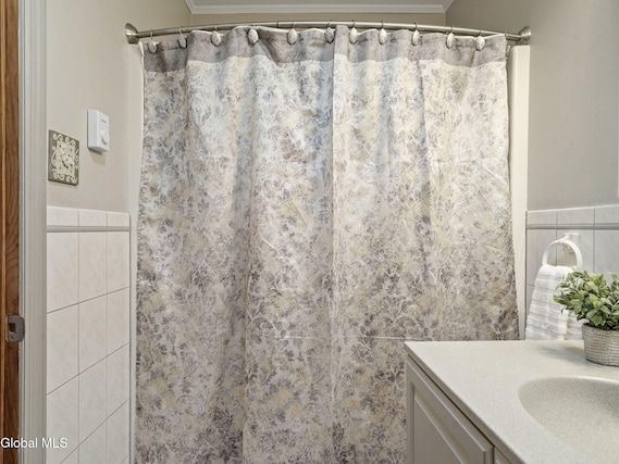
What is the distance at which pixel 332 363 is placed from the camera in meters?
1.43

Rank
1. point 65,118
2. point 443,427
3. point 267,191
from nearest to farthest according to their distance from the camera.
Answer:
point 443,427
point 65,118
point 267,191

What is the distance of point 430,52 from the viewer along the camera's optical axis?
1460 mm

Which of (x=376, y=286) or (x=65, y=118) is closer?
(x=65, y=118)

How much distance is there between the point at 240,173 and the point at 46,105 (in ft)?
2.29

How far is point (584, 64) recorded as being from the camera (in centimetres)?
113

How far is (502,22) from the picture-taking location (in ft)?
5.19

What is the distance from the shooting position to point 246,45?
1458 millimetres

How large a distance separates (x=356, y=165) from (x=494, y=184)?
573 millimetres

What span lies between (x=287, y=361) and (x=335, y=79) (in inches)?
46.3

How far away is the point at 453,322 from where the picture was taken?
4.87ft

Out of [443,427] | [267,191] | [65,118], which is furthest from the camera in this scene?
[267,191]

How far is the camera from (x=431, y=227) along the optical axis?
1.42 metres

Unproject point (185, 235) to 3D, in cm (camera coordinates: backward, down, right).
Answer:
(-149, 1, -54)

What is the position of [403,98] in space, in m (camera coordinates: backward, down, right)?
(-1.44, -0.55, 0.39)

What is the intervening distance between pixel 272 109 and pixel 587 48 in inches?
43.0

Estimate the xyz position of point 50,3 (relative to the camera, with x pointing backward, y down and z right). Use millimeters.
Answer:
(-990, -659, -748)

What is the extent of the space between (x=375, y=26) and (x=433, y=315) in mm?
1224

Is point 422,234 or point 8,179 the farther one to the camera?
point 422,234

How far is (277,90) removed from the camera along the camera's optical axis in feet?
4.77

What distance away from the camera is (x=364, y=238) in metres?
1.47

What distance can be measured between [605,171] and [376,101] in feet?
2.69

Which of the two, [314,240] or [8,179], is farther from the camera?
[314,240]
